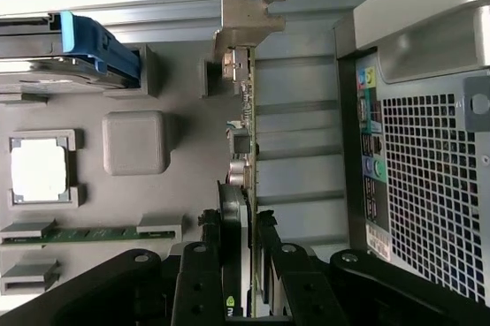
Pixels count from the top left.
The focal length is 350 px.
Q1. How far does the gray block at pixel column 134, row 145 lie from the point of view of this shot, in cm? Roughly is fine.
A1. 16 cm

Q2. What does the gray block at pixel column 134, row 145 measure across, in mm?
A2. 28 mm

